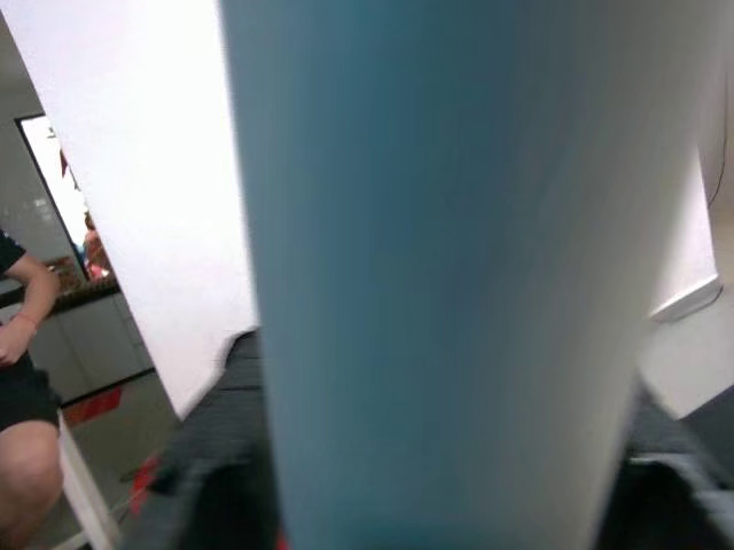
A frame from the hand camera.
**Question:** distance from the spot at pixel (372,323) to the spot at pixel (406,89), in centimetres? Tell me briefly.
**Answer:** Somewhere around 2.5 centimeters.

**Question:** distance from the spot at pixel (505,48) to the spot at pixel (507,118), in centimetres? Tell me briefly.
**Answer:** Somewhere around 0.6 centimeters.

**Question:** distance from the spot at pixel (383,188) to the spot at pixel (624,195), in centimetres? Tell me briefly.
**Answer:** Somewhere around 2.6 centimeters.

